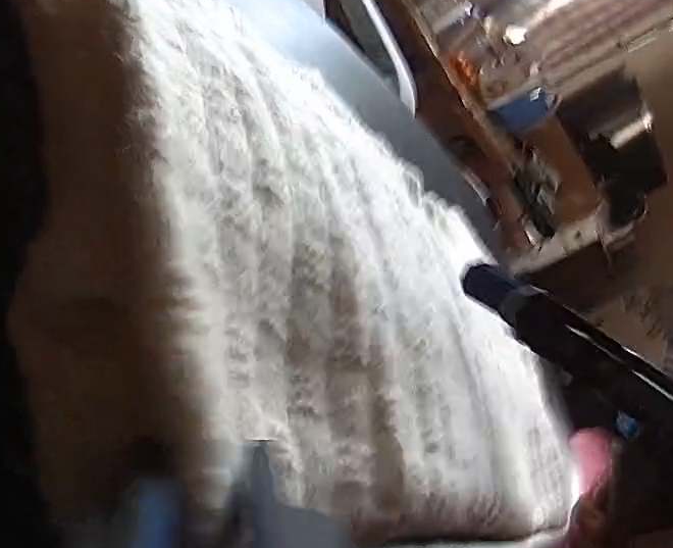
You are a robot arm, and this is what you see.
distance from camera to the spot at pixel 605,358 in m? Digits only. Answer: 0.205
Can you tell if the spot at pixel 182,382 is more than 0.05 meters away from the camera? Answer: Yes.
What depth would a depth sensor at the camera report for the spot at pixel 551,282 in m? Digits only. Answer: 2.844
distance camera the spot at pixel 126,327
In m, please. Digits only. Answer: 0.116
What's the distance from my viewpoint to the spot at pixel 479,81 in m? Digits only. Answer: 1.662
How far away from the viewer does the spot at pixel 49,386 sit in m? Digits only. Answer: 0.116
